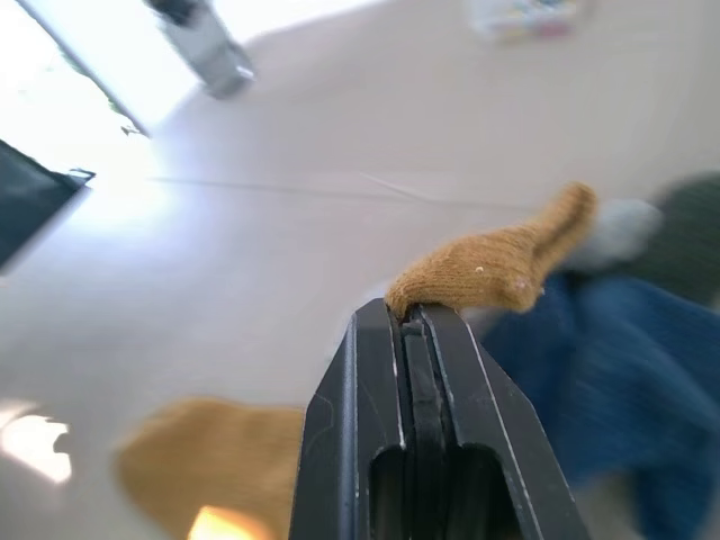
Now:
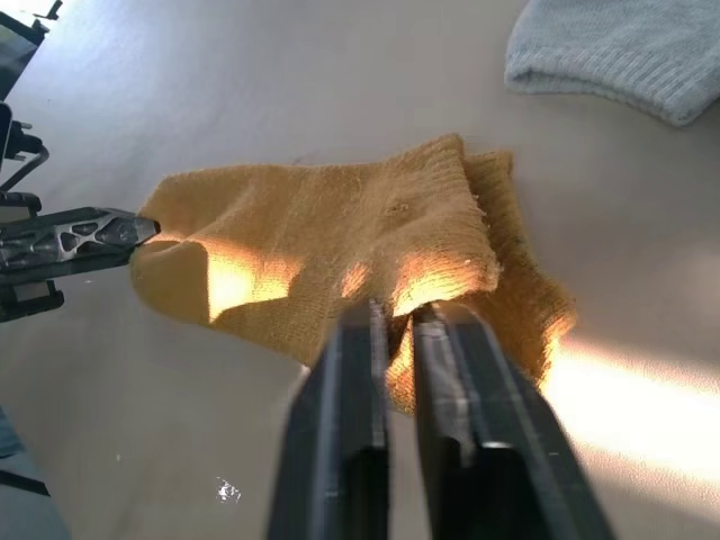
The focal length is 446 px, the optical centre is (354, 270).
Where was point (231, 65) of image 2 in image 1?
[178, 280]
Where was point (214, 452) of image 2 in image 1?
out of view
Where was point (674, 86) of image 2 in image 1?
hidden
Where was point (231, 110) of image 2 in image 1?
[169, 318]
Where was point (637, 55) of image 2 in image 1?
hidden
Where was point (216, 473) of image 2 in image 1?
out of view
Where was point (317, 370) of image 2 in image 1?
on the gripper
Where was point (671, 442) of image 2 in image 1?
out of view
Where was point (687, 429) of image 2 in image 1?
out of view
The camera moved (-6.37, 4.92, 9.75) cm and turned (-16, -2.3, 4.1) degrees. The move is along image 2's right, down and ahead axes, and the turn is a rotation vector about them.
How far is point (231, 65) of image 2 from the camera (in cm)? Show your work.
Same point in image 1: (178, 280)
Lens distortion: small
Without the rotation = (178, 280) rotated by (16, 2.3, -4.1) degrees = (190, 166)
Disparity in y = 166 - 65 = 101 px
Pixels from centre = 166 - 270 = -104 px
Depth = (focal length · move down - pixels from centre · move ahead) / disparity = (446 · 4.92 - (-104) · 9.75) / 101 = (2194.32 - (-1014)) / 101 = 3208.32 / 101 = 31.8 cm
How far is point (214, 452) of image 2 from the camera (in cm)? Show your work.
Same point in image 1: out of view, so can't triangulate
Depth ≈ 19.7 cm
